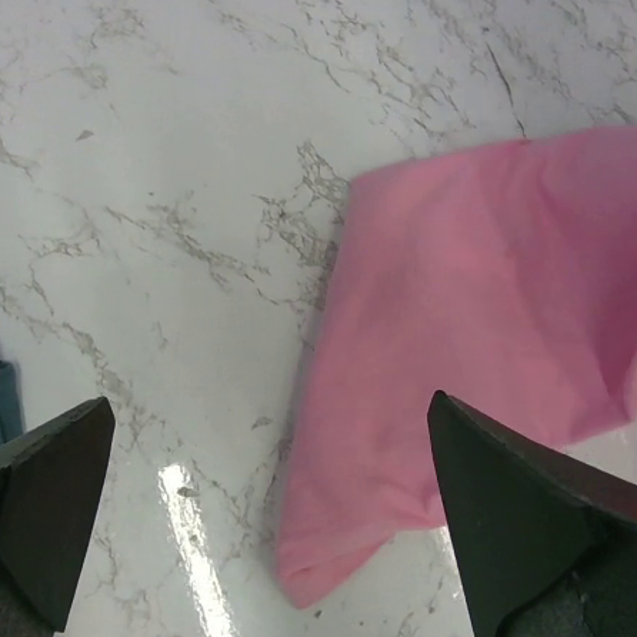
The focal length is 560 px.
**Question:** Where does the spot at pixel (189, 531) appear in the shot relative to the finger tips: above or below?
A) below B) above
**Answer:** A) below

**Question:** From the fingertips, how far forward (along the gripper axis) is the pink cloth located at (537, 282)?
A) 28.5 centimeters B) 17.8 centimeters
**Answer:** B) 17.8 centimeters

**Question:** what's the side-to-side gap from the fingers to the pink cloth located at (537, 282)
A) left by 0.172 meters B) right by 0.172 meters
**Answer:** B) right by 0.172 meters

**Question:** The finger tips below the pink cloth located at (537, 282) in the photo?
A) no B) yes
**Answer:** B) yes

